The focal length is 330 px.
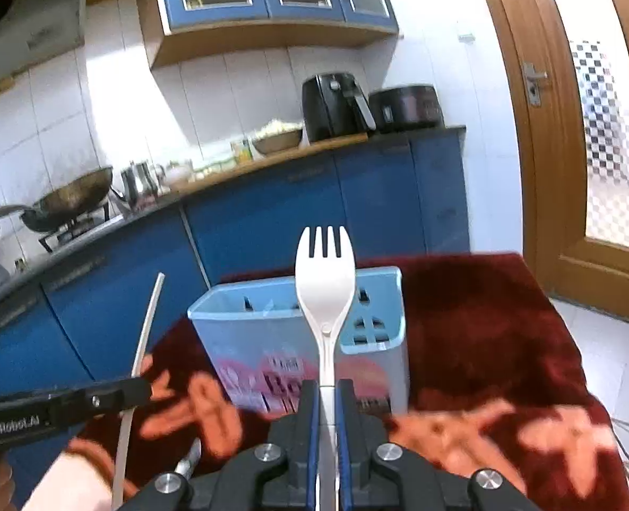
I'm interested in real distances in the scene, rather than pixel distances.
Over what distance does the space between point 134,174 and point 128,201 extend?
0.320ft

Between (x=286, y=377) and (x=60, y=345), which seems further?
(x=60, y=345)

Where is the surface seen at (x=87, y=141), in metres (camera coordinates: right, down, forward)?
(-0.817, -0.452, 0.923)

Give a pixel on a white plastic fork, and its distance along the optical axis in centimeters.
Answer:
(326,289), 14.2 centimeters

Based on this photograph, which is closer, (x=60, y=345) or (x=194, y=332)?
(x=194, y=332)

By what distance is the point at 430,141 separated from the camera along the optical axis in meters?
1.214

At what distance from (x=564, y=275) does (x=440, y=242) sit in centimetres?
61.0

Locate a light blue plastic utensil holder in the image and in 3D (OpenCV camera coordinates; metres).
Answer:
[270,342], at (-0.036, 0.069, 0.254)

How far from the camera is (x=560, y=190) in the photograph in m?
1.052

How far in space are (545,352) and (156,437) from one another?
41.0 centimetres

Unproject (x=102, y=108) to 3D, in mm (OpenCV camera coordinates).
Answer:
(-774, -581, 932)

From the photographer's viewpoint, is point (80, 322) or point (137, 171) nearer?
point (80, 322)

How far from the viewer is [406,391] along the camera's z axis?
0.259 metres

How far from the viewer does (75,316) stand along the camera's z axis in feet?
1.918

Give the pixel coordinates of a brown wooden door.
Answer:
(604, 140)

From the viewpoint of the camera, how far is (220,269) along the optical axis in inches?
31.35

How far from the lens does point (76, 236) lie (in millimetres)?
725

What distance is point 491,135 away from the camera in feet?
4.007

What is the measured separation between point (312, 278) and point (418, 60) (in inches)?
63.52

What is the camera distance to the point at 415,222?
48.21 inches
